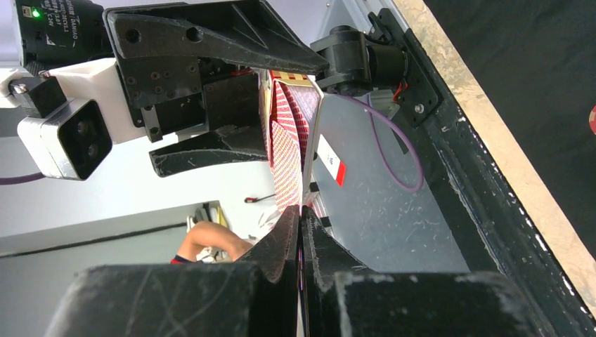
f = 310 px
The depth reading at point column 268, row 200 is 2678mm.
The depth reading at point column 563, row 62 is 284mm.
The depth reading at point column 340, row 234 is 786mm.
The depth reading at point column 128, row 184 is 2485mm.
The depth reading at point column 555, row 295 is 319mm.
